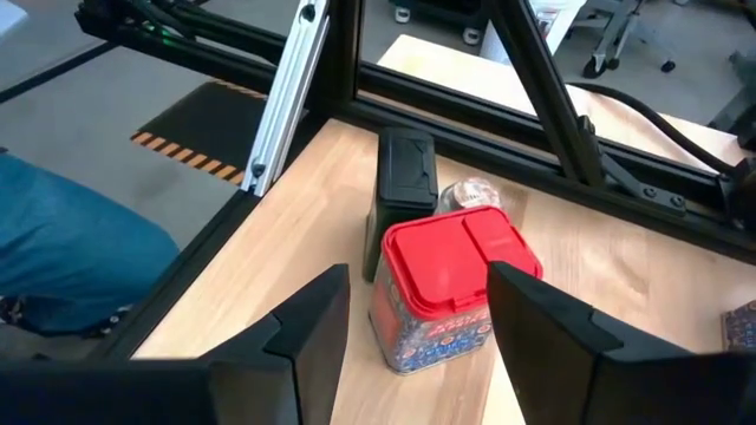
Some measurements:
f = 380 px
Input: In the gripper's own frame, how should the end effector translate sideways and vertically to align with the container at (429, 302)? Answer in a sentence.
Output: To center the container at (429, 302) on the tool axis, the gripper moves 0.9 centimeters to the right and 3.1 centimeters down.
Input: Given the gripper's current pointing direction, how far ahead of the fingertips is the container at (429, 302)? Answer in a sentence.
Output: To be level with the container at (429, 302), the gripper must still advance 3.5 centimeters.
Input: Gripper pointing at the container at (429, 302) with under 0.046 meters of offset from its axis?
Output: yes
